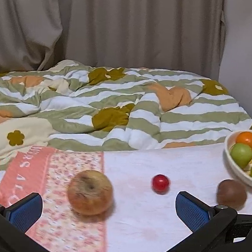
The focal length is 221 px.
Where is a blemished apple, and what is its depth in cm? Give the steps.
Location: (90, 192)
Endpoints: (82, 170), (98, 215)
Span in the image = √((98 − 82)² + (215 − 170)²) = 48 px
Actual span ≈ 7.2 cm
Distance from the camera = focal length × actual span ÷ span in the image = 221 × 7.2 ÷ 48 = 33.1 cm
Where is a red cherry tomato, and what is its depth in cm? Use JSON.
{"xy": [160, 183], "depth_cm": 36.9}
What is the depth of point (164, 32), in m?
1.322
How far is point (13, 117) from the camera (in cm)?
89.0
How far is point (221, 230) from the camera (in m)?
0.076
